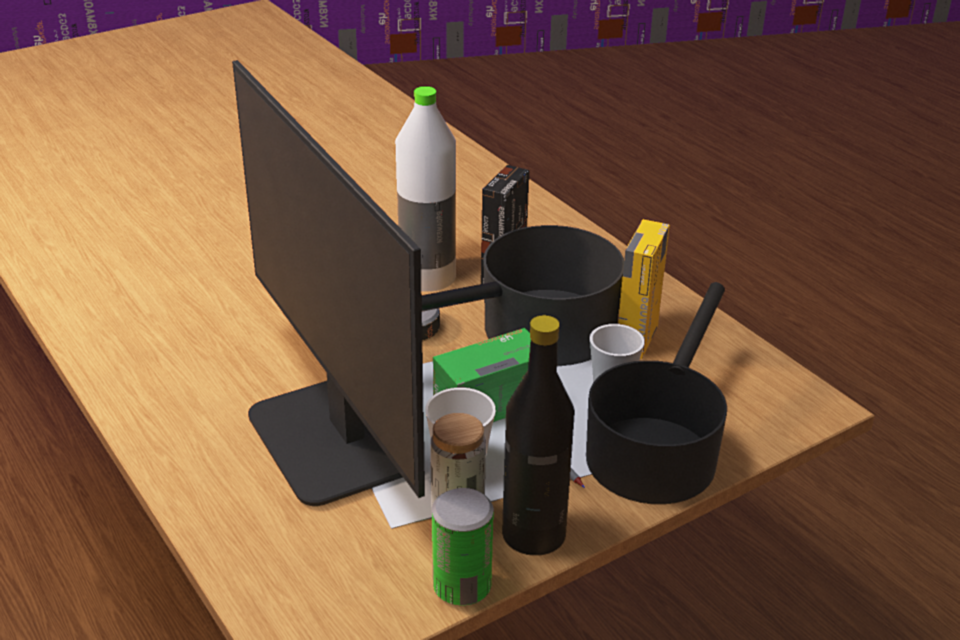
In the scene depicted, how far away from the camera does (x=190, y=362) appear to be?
1.727m

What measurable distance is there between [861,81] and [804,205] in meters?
0.938

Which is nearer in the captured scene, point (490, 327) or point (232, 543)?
point (232, 543)

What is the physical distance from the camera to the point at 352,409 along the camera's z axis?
60.71 inches

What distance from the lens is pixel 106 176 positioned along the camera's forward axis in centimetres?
217.8

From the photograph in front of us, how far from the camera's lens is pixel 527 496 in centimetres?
137.7

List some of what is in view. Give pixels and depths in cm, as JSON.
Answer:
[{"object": "pot", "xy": [658, 418], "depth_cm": 162.5}]

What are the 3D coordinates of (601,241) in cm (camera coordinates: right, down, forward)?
(17.8, -11.5, 179.7)

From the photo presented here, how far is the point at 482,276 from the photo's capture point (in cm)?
186.1

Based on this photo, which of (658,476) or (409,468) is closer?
(409,468)

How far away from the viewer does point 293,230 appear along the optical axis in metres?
1.491

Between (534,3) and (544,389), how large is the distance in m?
3.115

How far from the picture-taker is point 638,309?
5.587 ft

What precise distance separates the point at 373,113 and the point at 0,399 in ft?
3.416

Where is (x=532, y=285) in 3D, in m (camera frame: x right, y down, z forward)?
(0.080, -0.053, 1.873)

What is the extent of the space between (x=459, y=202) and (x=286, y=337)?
474mm

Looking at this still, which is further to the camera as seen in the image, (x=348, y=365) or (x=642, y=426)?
(x=642, y=426)

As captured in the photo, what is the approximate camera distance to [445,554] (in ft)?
4.326
